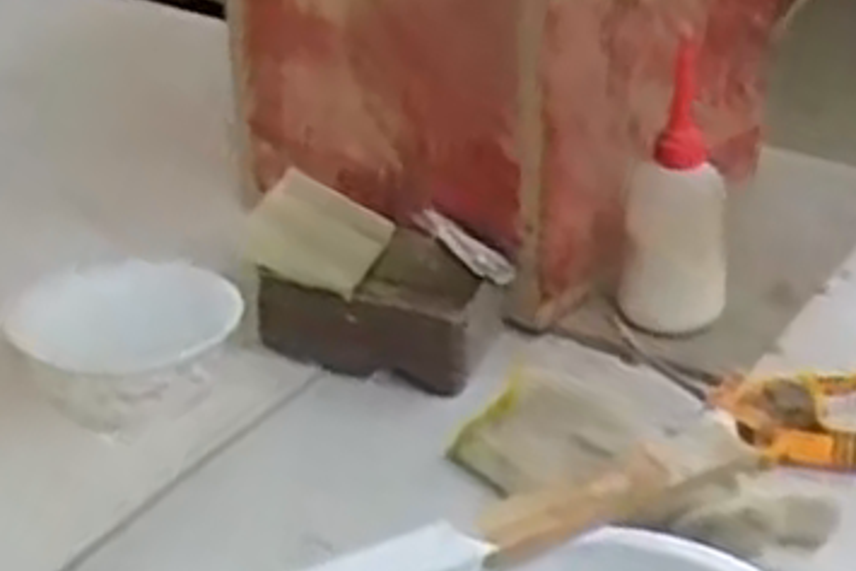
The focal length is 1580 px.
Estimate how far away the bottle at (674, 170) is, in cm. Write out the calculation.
Opposite edges: (686, 37), (686, 335)
True size ≈ 17.4 cm
Apparent size = 335 − 37 = 298 px
Depth = focal length × true size / apparent size = 1580 × 17.4 / 298 = 92.3 cm
